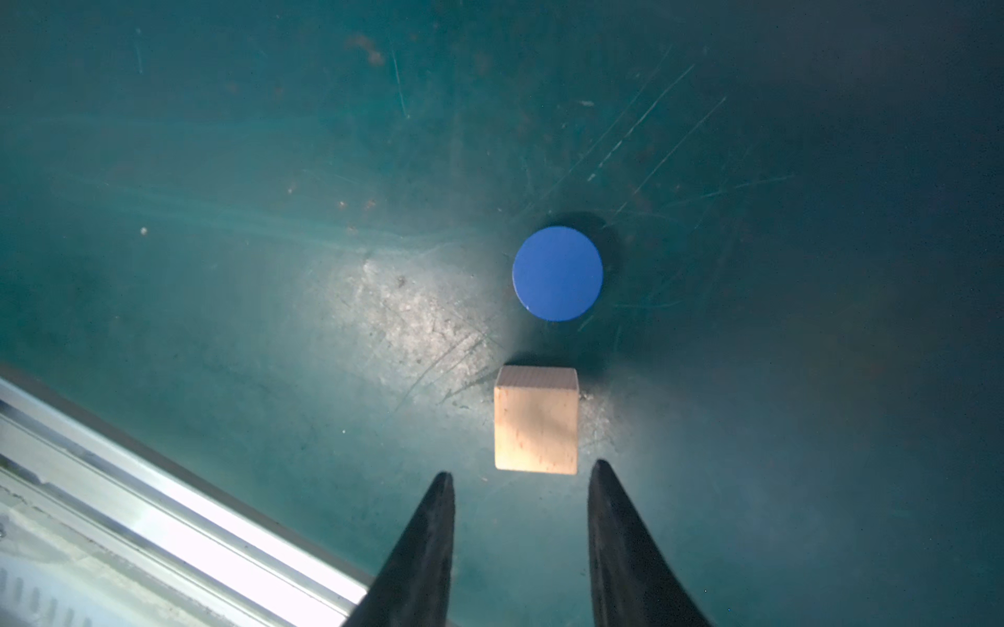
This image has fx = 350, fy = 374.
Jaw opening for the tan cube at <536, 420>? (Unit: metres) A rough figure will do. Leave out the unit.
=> 0.03
